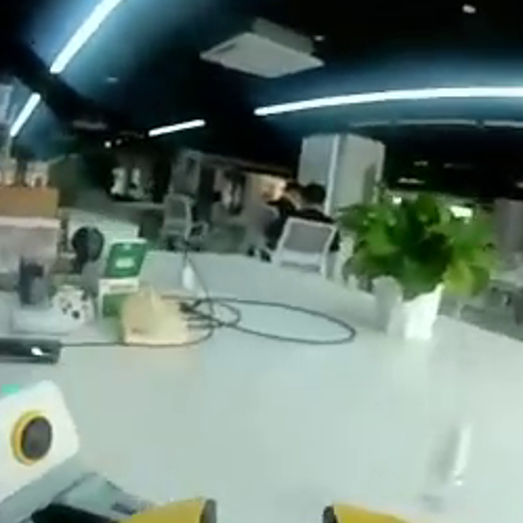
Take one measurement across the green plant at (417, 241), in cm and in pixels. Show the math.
Real size ~ 20.7 cm
Edges: (417, 194), (417, 295)
Apparent size = 295 - 194 = 101 px
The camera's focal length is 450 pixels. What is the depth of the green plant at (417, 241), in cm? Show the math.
Depth = focal length * real size / apparent size = 450 * 20.7 / 101 = 92.2 cm
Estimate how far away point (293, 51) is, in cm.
349.1
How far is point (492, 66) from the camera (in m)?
3.094
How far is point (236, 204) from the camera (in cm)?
515.3
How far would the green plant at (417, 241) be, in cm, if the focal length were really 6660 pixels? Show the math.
Depth = focal length * real size / apparent size = 6660 * 20.7 / 101 = 1365.0 cm
